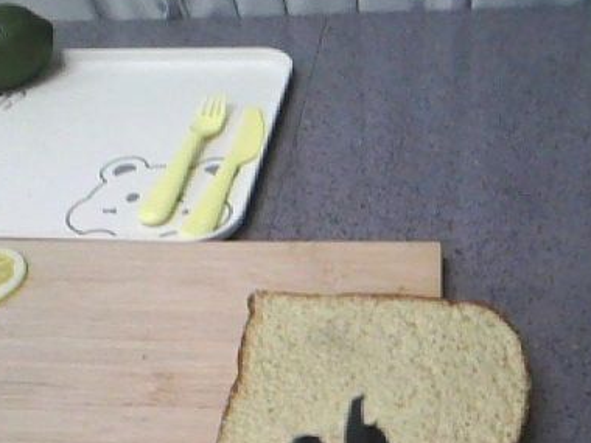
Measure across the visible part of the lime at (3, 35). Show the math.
Physical size ≈ 6.8 cm
Opposite edges: (3, 5), (3, 89)
Size in pixels = 89 − 5 = 84 px
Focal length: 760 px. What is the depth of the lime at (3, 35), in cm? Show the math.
Depth = focal length × physical size / size in pixels = 760 × 6.8 / 84 = 61.5 cm
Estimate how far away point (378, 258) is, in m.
0.452
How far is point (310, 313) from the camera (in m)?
0.399
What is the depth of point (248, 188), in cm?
52.0
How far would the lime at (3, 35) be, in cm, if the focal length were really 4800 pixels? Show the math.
Depth = focal length × physical size / size in pixels = 4800 × 6.8 / 84 = 388.6 cm
